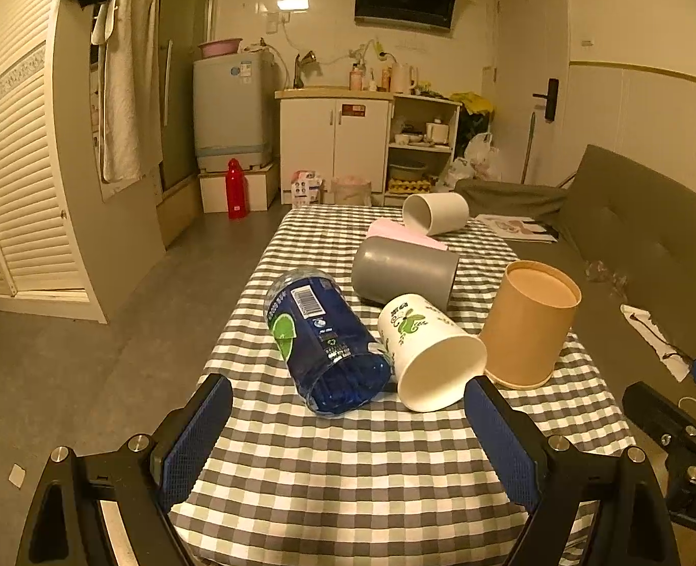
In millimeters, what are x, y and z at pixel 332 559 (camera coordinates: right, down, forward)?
(-9, 156, 127)

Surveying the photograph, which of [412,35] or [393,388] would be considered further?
[412,35]

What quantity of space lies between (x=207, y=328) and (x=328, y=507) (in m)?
1.00

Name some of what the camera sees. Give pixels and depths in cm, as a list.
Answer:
- white cup (436,214): 47.0 cm
- brown paper cup (533,323): 21.2 cm
- checkered table (359,479): 17.5 cm
- grey cup (403,277): 29.8 cm
- blue plastic bottle (326,341): 19.8 cm

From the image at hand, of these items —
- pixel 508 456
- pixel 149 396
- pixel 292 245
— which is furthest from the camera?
pixel 149 396

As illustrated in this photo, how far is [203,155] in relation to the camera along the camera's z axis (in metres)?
1.80

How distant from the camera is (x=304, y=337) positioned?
209 mm

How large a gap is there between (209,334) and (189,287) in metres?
0.35

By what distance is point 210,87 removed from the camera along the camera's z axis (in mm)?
1547

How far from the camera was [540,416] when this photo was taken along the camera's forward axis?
0.699ft

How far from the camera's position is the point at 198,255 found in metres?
1.47

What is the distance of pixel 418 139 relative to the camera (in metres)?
2.07

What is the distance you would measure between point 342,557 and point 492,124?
2511 mm

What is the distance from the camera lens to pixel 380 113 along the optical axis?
181.8cm

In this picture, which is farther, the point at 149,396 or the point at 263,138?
the point at 263,138

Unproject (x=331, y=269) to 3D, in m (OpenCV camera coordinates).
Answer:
(-0.021, -0.017, 0.403)

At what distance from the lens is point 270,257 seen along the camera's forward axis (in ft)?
1.38

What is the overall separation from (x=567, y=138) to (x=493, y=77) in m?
1.04
